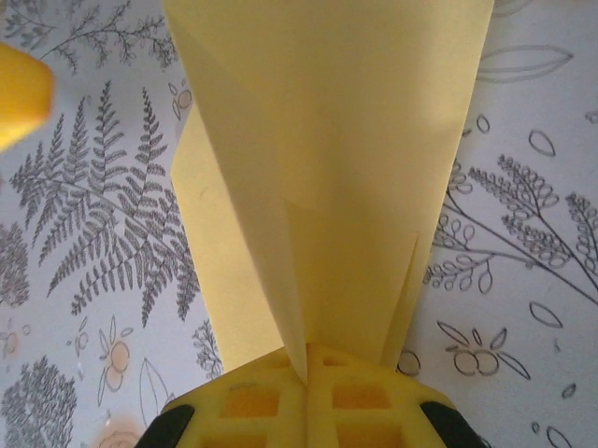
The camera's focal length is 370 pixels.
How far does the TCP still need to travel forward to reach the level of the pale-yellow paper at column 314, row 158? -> Approx. 32 millimeters.
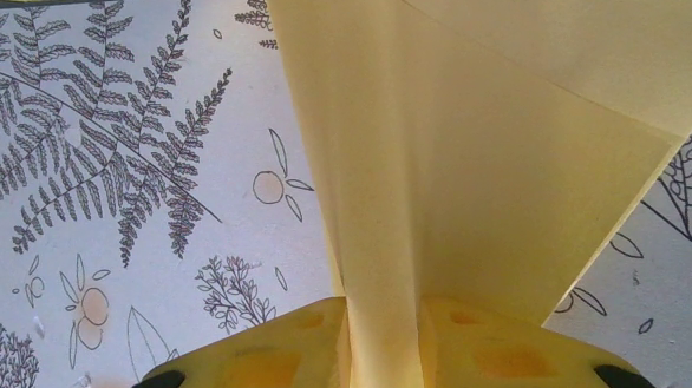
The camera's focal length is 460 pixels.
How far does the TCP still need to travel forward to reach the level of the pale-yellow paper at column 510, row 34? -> Approx. 19 millimeters.
